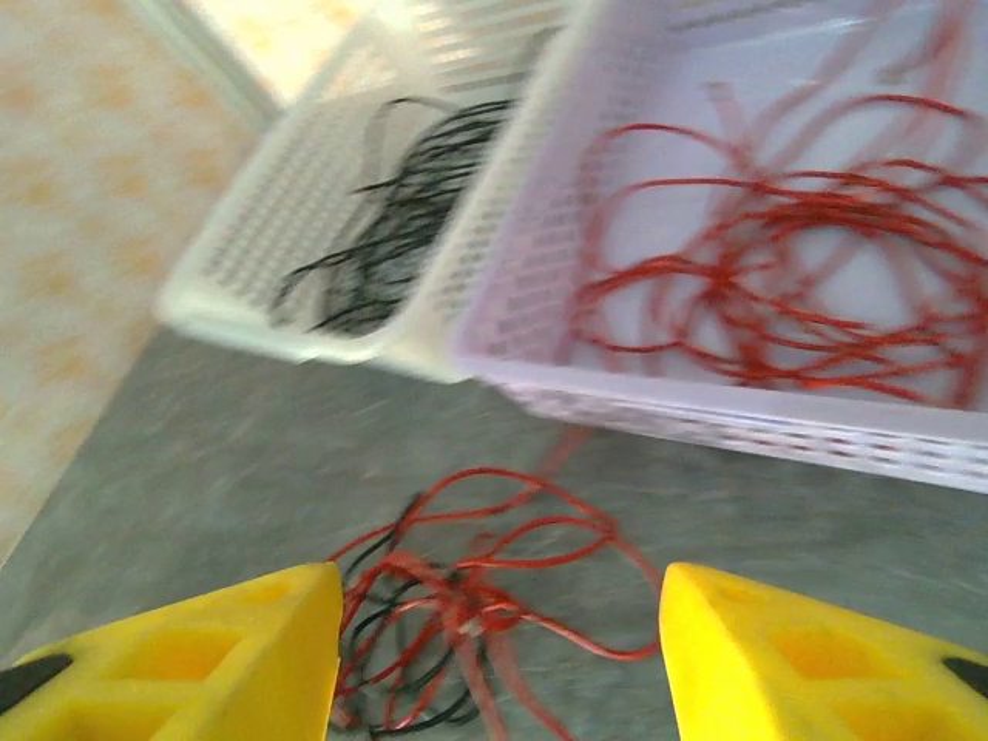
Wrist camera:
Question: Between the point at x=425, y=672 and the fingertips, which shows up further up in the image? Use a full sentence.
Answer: The fingertips are further up in the image.

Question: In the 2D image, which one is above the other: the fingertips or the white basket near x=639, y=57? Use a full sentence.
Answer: In the 2D image, the white basket near x=639, y=57 is above the fingertips.

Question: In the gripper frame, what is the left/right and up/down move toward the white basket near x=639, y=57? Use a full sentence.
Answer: The in-plane displacement from the gripper axis to the white basket near x=639, y=57 amounts to 97 millimeters to the right and 82 millimeters up.

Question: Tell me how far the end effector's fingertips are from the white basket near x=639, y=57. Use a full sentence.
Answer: The white basket near x=639, y=57 is located 423 millimeters from the end effector's fingertips.

